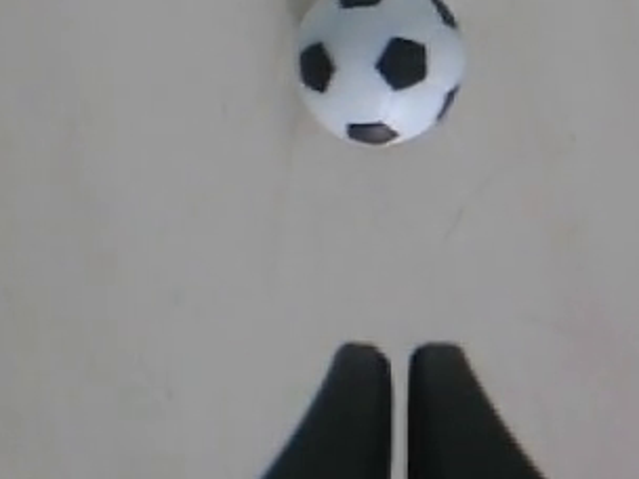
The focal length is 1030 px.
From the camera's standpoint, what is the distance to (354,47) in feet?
0.641

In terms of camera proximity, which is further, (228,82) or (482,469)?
(228,82)

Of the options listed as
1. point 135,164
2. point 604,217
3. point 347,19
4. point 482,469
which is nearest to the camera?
point 482,469

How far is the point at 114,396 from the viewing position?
0.742 ft

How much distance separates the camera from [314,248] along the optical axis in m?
0.231

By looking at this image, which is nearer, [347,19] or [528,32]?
[347,19]

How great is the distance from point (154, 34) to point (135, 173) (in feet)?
0.097

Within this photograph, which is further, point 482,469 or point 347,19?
point 347,19

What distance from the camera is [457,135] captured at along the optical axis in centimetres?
23.4

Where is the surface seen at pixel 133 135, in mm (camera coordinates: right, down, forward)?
(-39, -22, 221)

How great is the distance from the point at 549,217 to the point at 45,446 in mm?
120

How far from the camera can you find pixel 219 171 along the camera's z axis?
225 mm

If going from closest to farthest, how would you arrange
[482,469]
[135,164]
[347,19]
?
1. [482,469]
2. [347,19]
3. [135,164]

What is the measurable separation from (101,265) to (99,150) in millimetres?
24

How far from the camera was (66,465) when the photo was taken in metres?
0.226

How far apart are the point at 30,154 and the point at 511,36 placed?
0.355 ft

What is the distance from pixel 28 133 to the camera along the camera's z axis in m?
0.217

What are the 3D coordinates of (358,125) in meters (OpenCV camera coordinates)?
(0.008, -0.022, 0.202)

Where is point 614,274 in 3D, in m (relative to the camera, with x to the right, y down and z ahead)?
(0.071, 0.009, 0.246)

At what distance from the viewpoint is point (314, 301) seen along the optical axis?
9.14 inches

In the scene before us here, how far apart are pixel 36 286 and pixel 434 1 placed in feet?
0.327

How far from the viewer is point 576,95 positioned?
0.784 ft

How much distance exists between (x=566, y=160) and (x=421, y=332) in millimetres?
53
